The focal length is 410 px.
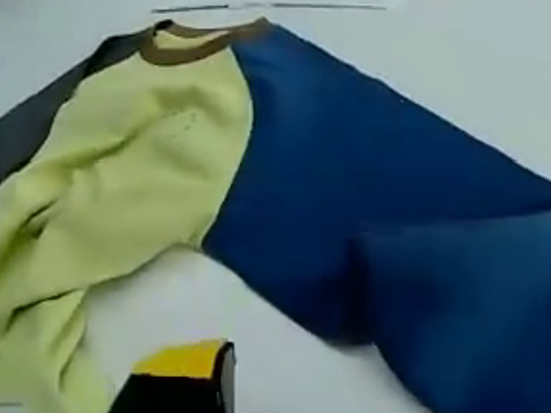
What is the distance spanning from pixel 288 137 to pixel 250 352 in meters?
0.120

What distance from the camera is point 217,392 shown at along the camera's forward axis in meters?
0.092

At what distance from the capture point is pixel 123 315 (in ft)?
0.631

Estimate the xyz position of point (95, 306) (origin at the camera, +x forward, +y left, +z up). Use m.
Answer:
(0.199, 0.100, -0.054)

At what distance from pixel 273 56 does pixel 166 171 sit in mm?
121

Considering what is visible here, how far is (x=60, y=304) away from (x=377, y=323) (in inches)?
6.22

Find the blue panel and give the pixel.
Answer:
[392,227]

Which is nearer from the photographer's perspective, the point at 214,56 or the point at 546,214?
the point at 546,214

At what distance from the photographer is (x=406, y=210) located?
0.178 metres

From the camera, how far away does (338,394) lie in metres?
0.143

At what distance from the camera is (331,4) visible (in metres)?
0.331

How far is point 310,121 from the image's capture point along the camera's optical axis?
231mm

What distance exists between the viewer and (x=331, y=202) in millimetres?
192

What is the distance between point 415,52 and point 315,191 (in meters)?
0.139

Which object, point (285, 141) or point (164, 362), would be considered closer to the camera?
point (164, 362)

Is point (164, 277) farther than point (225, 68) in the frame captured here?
No

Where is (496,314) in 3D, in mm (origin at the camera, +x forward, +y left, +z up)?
(136, -82, -44)

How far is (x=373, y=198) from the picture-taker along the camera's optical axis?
7.35 inches
